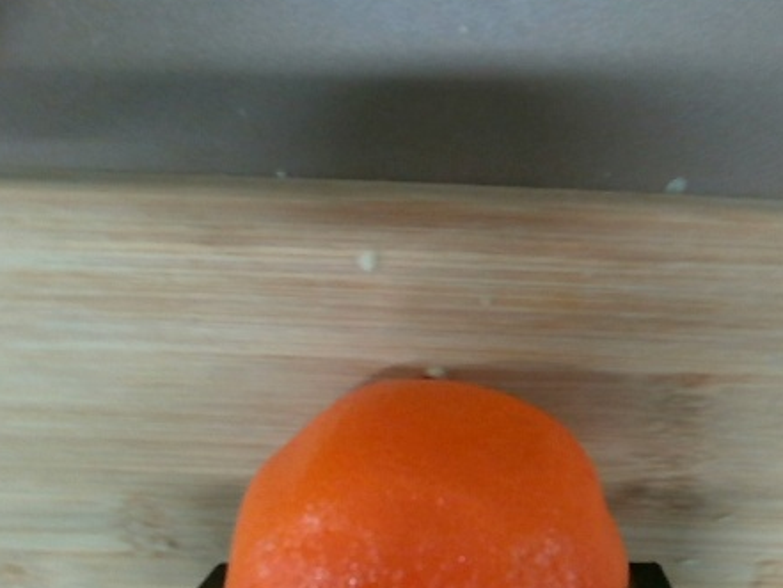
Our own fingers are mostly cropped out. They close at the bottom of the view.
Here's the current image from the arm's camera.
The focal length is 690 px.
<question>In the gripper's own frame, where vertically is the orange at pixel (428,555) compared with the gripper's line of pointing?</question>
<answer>up by 1.3in</answer>
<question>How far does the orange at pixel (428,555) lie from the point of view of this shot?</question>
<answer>4.1in</answer>
